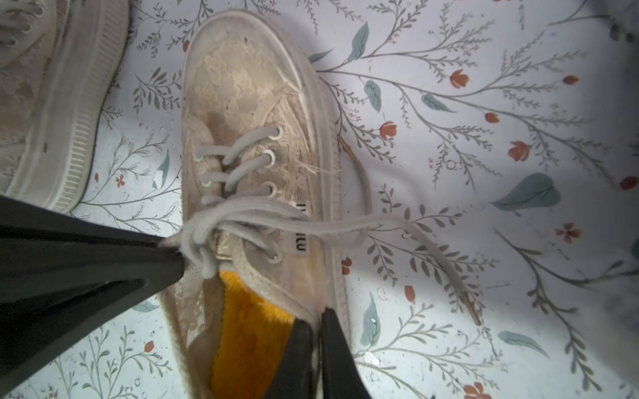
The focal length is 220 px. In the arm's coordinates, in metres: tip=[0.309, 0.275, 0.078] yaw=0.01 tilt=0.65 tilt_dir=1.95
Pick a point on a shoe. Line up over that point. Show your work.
Shoe: pixel (63, 39)
Where the gripper would land: (318, 322)
Error right in the image ≈ -0.232 m
Error up in the image ≈ 0.186 m
Image right, in the arm's axes = (cos(yaw), sin(yaw)) = (cos(0.01), sin(0.01)) = (1.000, 0.010)
Image up, in the arm's axes = (-sin(yaw), cos(yaw)) = (-0.010, 1.000)
Move = error right × image right + error up × image up = -0.232 × (1.000, 0.010) + 0.186 × (-0.010, 1.000) = (-0.234, 0.184) m
Target = tip + move = (0.309, 0.275) + (-0.234, 0.184) = (0.075, 0.459) m
Length of the move = √((-0.234)² + 0.184²) = 0.298 m
Lined up before moving (within 0.02 m)? 0.298 ≥ 0.02, so no
